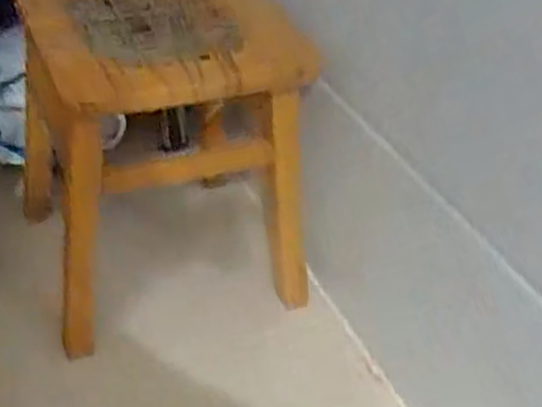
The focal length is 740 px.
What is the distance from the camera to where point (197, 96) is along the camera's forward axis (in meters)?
0.795

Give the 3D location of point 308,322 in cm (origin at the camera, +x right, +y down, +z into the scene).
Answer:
(4.9, 15.9, 99.2)

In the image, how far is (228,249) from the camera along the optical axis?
3.589 ft

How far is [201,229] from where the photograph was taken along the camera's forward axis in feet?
3.851

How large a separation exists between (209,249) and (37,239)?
30.3 centimetres

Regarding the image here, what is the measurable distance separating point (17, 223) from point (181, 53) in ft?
1.652

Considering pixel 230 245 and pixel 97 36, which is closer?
pixel 97 36

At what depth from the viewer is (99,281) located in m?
1.030

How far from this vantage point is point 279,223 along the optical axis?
98.4 centimetres

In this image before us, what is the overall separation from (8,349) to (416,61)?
654 millimetres

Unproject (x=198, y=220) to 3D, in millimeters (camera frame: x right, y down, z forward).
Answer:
(-119, 28, 1217)

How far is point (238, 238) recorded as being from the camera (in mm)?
1101

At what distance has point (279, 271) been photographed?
3.321 ft

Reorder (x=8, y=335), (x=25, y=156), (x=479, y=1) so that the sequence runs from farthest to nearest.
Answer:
(x=25, y=156) > (x=8, y=335) > (x=479, y=1)

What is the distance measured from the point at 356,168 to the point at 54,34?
1.386 ft

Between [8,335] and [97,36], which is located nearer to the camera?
[97,36]

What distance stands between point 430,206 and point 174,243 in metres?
0.409

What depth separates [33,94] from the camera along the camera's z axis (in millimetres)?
1053

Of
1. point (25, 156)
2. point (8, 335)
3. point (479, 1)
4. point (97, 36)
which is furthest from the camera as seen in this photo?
point (25, 156)

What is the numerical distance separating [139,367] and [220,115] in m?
0.339

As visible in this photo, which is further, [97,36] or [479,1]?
[97,36]

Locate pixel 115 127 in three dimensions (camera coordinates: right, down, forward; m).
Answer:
(-0.240, -0.118, 1.137)

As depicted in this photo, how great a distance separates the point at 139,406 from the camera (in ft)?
2.967
